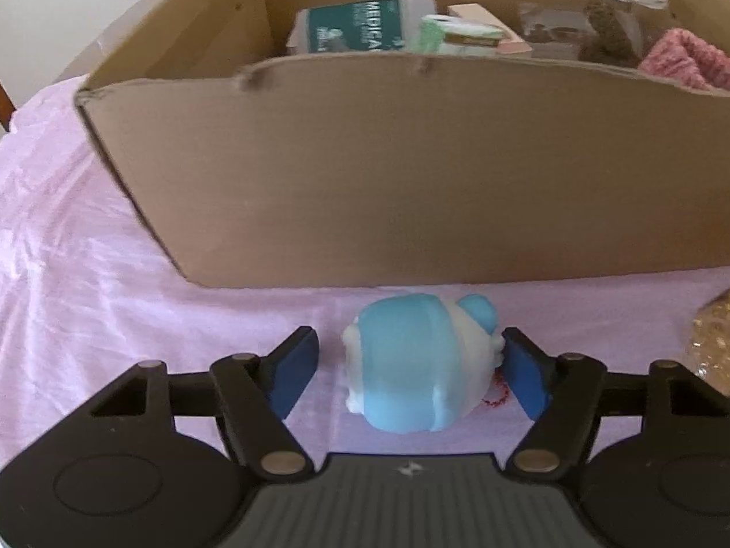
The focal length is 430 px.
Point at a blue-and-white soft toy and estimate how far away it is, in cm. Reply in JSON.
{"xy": [422, 355], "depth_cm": 11.5}
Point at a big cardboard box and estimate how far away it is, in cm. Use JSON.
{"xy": [336, 169], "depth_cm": 11.8}
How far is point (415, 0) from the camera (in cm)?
22.2
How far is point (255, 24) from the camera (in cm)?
25.0
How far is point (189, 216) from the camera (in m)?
0.136
